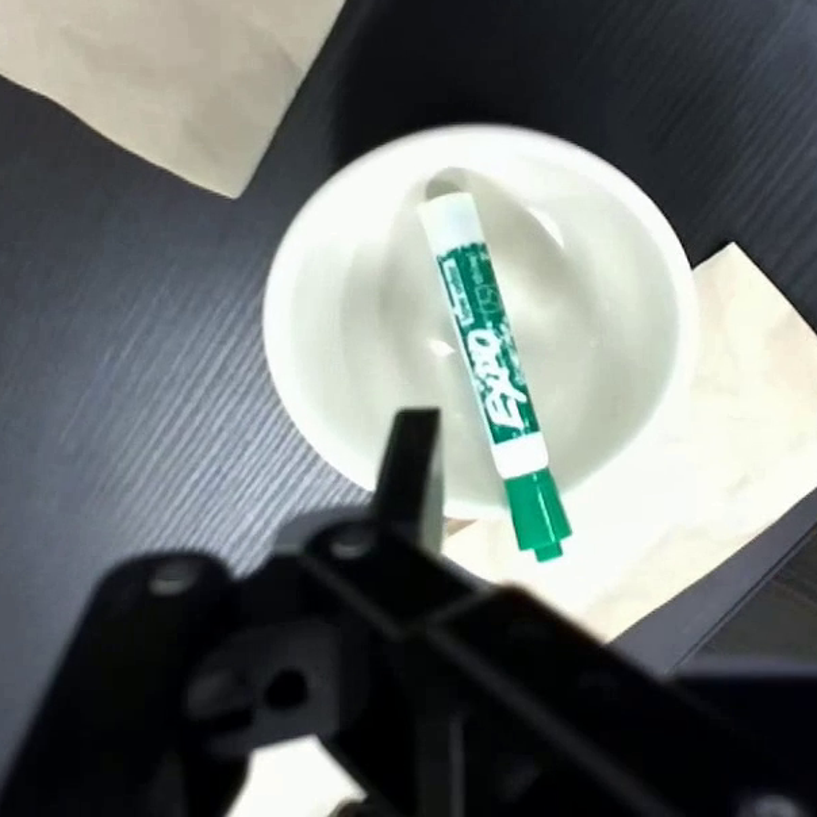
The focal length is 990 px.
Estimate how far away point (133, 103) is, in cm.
32.0
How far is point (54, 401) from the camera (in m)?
0.370
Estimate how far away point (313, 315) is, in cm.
31.6
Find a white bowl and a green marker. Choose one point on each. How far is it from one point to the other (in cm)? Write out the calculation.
White bowl: at (622, 386), depth ~ 33.8 cm
Green marker: at (484, 344), depth ~ 31.5 cm
Difference in the image plane ~ 4.8 cm
Depth difference = 33.8 - 31.5 = 2.3 cm
Total distance = sqrt(difference in the image plane**2 + depth difference**2) = sqrt(4.8**2 + 2.3**2) = 5.3 cm
